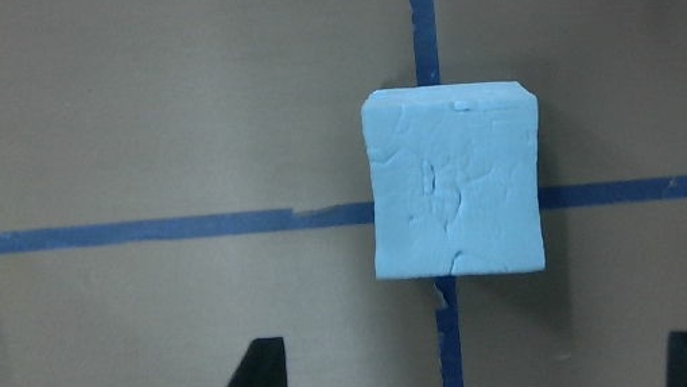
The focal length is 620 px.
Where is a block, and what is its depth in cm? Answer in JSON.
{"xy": [451, 149], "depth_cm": 20.8}
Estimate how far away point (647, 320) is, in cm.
27.9
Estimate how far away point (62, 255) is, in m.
0.28
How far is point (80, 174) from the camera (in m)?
0.27
